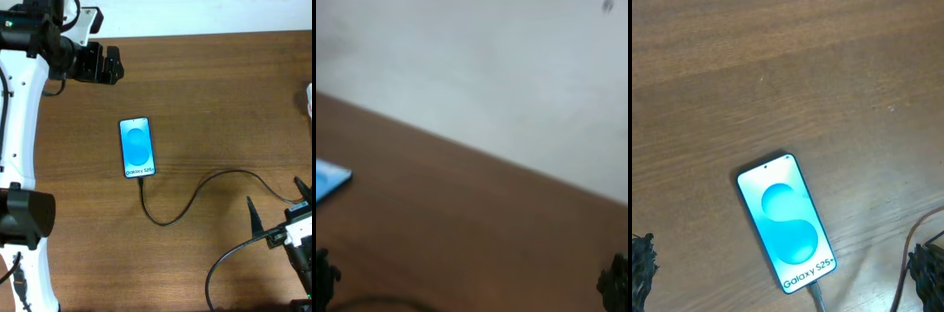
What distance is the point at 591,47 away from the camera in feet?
1.726

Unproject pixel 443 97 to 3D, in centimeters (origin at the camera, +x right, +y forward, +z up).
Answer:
(-6.2, 64.8, 12.9)

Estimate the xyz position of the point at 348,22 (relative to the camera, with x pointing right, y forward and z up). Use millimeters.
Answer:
(-277, 657, 301)

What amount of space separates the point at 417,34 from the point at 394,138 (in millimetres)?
225

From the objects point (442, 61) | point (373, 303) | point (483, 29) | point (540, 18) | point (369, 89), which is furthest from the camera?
point (369, 89)

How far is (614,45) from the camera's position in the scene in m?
0.514

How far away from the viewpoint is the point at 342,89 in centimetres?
72.3

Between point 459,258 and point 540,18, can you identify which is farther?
point 540,18

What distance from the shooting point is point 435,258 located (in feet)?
1.141

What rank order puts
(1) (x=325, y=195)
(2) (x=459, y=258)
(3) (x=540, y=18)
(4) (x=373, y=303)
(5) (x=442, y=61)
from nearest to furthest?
(4) (x=373, y=303)
(2) (x=459, y=258)
(1) (x=325, y=195)
(3) (x=540, y=18)
(5) (x=442, y=61)

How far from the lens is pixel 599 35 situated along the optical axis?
0.516 meters

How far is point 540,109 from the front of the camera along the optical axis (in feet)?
1.942

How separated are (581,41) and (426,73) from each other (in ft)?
1.044

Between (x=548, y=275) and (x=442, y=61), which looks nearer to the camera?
(x=548, y=275)

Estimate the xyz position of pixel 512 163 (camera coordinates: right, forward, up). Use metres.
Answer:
(0.090, 0.648, -0.016)

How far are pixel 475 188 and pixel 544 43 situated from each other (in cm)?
29.8

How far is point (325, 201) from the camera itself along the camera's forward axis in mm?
389

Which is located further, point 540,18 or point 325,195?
point 540,18

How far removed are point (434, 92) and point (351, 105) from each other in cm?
22.7

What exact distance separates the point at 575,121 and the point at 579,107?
0.096 feet

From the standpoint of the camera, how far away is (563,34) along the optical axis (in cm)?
53.4

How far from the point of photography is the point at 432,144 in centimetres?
63.6

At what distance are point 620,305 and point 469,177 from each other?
45.8 centimetres
